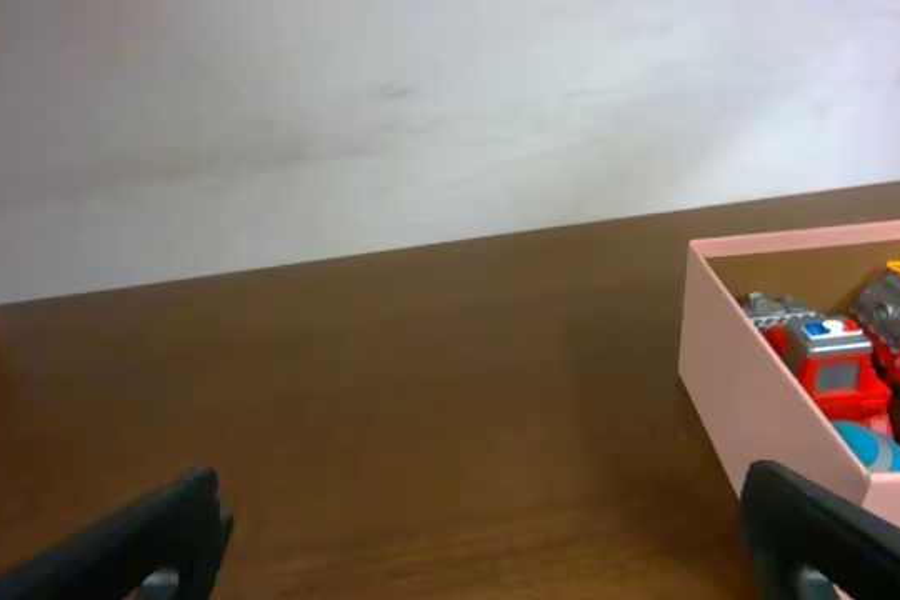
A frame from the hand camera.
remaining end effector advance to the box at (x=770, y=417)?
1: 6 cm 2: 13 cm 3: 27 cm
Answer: 2
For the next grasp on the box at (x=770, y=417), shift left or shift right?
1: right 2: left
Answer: 1
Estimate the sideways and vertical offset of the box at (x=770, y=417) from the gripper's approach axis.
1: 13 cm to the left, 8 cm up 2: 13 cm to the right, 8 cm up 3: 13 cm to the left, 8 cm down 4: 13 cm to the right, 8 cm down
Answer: 4
